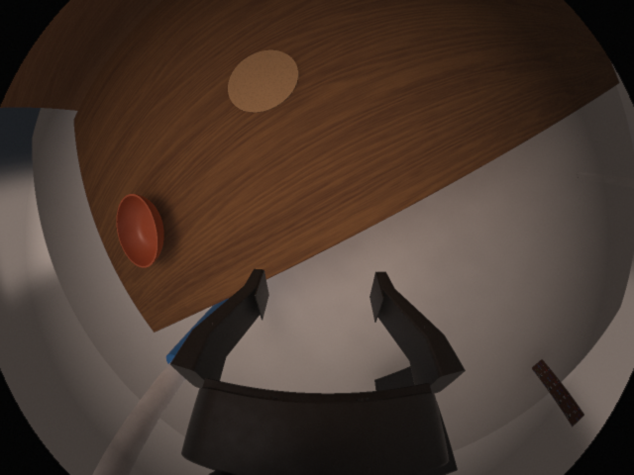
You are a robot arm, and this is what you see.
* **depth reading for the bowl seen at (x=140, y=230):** 30.1 centimetres
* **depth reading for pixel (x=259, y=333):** 114.3 centimetres
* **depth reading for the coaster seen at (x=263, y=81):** 22.4 centimetres
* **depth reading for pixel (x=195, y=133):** 25.3 centimetres
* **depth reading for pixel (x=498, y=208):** 81.9 centimetres
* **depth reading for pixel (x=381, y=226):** 91.4 centimetres
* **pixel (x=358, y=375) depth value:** 116.5 centimetres
